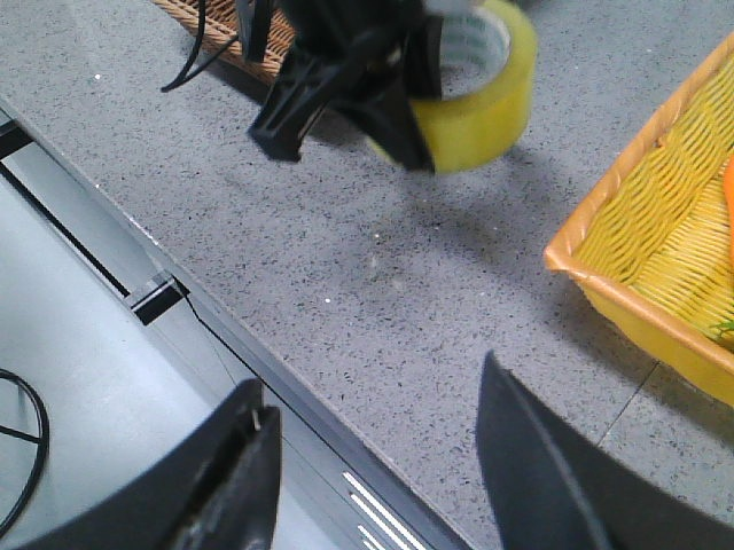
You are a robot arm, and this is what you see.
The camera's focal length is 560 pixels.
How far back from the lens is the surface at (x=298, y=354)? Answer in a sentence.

In this image, the depth of the surface at (x=298, y=354) is roughly 35.2 centimeters.

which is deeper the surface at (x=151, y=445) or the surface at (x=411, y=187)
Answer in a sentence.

Ranking the surface at (x=151, y=445) and the surface at (x=411, y=187) by depth, the farther comes out as the surface at (x=151, y=445).

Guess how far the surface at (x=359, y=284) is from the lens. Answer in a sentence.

The camera sees the surface at (x=359, y=284) at a depth of 38.0 centimeters.

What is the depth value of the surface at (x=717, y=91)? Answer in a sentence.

The range from the camera to the surface at (x=717, y=91) is 40.2 centimeters.

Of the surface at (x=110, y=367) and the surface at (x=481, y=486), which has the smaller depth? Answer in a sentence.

Between the surface at (x=110, y=367) and the surface at (x=481, y=486), the one more in the foreground is the surface at (x=481, y=486).

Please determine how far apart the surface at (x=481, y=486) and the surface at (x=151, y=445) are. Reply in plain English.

Straight-line distance, the surface at (x=481, y=486) to the surface at (x=151, y=445): 103.7 centimeters.

